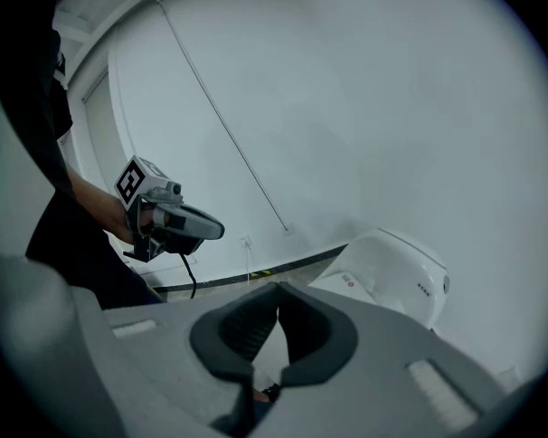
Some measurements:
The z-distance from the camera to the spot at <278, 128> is 74.0 cm.
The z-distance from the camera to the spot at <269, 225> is 102.7 cm.
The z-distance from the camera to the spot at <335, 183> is 90.6 cm.
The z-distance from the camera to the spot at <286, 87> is 62.3 cm.
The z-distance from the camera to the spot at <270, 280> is 117.2 cm.
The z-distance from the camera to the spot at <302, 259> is 116.8 cm.
